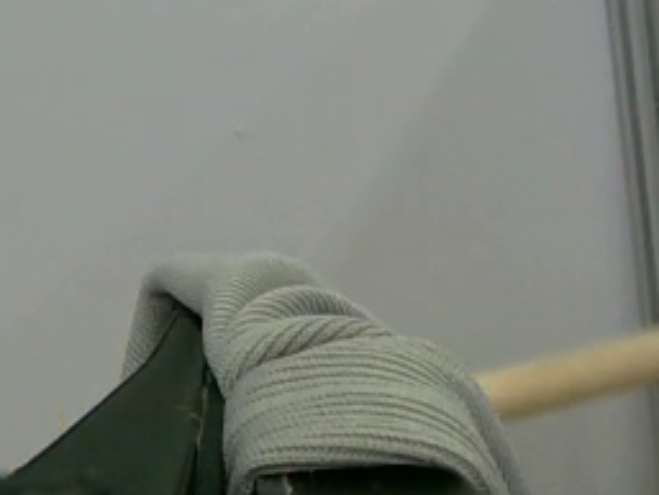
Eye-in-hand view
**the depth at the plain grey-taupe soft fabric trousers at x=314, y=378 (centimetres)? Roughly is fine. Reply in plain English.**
I'd say 10 cm.

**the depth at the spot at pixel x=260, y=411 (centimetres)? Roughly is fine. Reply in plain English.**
I'd say 10 cm.

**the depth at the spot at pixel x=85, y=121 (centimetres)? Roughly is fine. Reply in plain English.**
I'd say 66 cm.

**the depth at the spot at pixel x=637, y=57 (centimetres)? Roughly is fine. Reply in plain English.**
I'd say 84 cm.

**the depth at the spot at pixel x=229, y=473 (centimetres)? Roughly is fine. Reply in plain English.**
I'd say 9 cm.

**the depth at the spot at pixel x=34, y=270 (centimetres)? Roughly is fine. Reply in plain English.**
I'd say 65 cm.

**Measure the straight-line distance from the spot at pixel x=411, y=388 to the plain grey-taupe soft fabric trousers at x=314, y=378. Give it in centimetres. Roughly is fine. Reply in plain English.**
Estimated: 1 cm.

